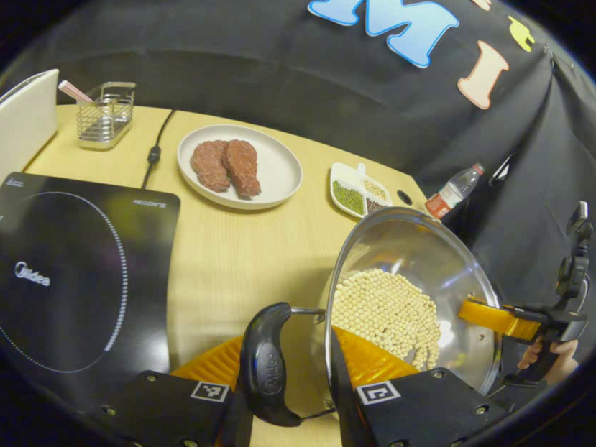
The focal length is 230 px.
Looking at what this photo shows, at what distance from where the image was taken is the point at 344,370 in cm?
8.6

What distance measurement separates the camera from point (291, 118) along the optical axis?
420mm

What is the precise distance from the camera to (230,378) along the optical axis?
0.253 feet

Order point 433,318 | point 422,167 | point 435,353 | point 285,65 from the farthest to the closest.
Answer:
point 422,167 > point 285,65 > point 433,318 > point 435,353

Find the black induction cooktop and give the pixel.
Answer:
[74, 272]

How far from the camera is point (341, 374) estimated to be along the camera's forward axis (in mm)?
83

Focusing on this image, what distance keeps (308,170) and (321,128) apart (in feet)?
0.44

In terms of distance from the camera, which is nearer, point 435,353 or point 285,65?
point 435,353

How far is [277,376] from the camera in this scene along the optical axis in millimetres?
85

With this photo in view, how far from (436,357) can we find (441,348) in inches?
0.64

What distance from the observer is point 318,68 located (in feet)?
1.07

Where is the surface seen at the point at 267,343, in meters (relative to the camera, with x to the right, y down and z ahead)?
(-0.015, 0.066, 0.096)

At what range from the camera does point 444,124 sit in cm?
48.5

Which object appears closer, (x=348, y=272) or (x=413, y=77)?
(x=348, y=272)

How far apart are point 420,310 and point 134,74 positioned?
59.7 cm

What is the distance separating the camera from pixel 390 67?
33.5 centimetres

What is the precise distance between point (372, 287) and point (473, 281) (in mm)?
158

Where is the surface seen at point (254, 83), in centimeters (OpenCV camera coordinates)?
(-7.7, -28.1, 33.2)
